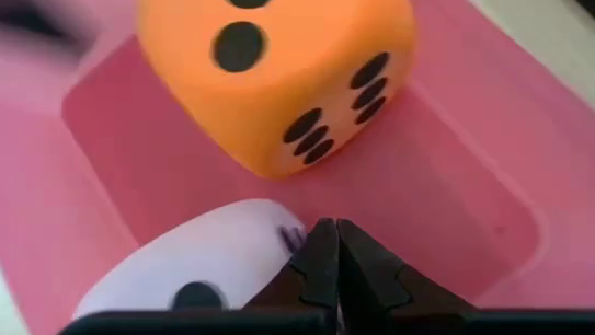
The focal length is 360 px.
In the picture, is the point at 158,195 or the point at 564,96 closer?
the point at 564,96

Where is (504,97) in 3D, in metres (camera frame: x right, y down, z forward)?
(0.098, -0.033, 0.165)

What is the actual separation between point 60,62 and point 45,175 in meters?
0.072

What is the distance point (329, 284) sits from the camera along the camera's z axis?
6.7 cm

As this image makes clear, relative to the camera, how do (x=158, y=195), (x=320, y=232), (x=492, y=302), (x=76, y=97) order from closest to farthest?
1. (x=320, y=232)
2. (x=492, y=302)
3. (x=158, y=195)
4. (x=76, y=97)

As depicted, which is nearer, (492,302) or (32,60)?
(492,302)

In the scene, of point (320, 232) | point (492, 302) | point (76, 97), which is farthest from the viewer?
point (76, 97)

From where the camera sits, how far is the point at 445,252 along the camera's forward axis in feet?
0.517

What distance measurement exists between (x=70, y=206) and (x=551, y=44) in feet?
0.884

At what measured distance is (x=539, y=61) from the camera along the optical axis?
167 mm

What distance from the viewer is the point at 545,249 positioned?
5.90 inches

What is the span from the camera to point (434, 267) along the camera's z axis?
0.515ft

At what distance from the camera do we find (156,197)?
19.5cm

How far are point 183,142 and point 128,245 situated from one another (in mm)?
63

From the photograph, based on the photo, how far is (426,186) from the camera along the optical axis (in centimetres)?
16.4

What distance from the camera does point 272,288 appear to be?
6.5cm

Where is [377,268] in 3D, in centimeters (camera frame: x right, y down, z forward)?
(1.7, 2.1, 7.3)

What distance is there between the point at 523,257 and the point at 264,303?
0.139 m

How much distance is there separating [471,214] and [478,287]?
0.105 feet

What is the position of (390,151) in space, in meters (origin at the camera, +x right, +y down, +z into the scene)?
(0.045, -0.007, 0.169)

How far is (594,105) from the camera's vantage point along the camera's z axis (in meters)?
0.158

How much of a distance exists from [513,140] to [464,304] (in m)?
0.129

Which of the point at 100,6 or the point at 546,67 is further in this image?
the point at 100,6
